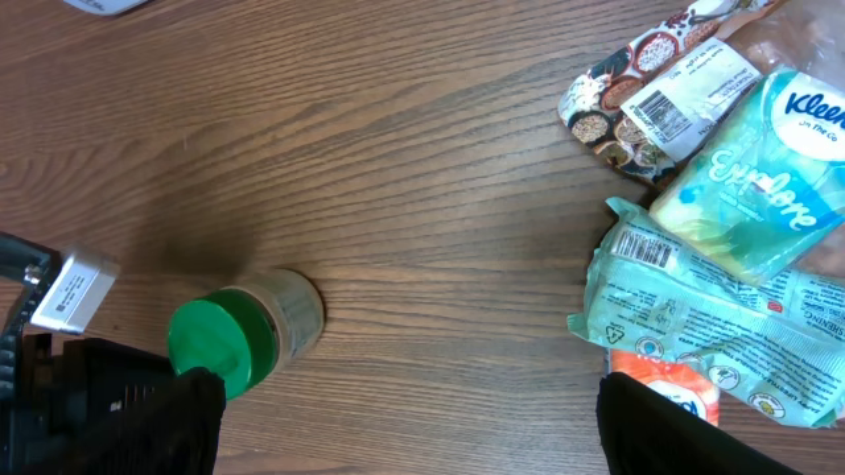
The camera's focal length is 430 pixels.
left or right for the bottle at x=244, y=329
Should be left.
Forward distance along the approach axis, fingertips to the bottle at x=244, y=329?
Approximately 11.9cm.
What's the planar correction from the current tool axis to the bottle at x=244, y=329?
It's 9.6cm to the left and 7.2cm down.
